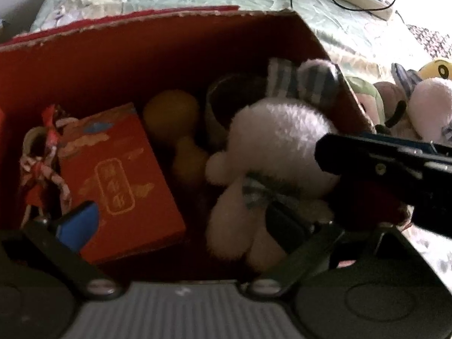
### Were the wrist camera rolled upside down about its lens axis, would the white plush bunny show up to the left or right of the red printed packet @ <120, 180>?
left

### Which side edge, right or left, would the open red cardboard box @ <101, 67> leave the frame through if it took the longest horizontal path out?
right

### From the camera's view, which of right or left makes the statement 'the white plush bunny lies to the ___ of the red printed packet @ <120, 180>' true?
right

